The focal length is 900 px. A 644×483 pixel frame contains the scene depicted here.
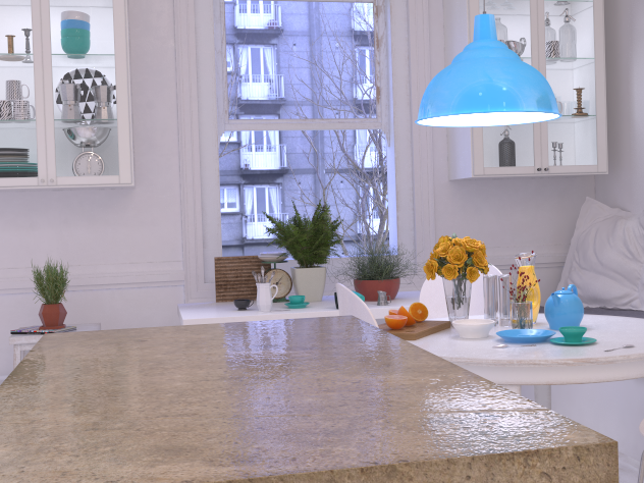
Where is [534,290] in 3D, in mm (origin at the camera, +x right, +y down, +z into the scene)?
(793, 184, 3343)

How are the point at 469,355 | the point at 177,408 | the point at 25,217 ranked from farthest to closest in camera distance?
the point at 25,217
the point at 469,355
the point at 177,408

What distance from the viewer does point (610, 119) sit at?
17.2 ft

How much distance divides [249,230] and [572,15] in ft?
13.7

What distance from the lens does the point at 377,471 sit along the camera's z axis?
32.6 inches

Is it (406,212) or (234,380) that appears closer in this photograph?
(234,380)

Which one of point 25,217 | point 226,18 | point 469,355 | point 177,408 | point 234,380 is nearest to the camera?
point 177,408

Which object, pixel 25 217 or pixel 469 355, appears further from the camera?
pixel 25 217

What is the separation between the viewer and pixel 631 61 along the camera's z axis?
5.01 meters

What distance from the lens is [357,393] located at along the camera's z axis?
115 centimetres

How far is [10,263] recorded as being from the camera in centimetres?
485

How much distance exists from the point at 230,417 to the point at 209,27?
14.0 feet

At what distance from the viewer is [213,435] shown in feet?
3.17

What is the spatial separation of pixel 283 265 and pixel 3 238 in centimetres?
150

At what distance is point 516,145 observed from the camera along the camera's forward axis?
4955mm

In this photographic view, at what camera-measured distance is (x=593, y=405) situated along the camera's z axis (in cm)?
406

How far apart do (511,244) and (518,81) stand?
224 cm

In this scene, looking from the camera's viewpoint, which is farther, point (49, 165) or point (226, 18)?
point (226, 18)

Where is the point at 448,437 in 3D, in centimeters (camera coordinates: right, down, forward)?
(13, 20, 92)

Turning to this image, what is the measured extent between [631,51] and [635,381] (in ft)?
7.05

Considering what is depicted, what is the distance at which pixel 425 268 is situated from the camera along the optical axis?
3329 mm

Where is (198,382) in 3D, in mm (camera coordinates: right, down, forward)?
(-173, 198, 1276)

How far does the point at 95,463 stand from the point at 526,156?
14.3 feet
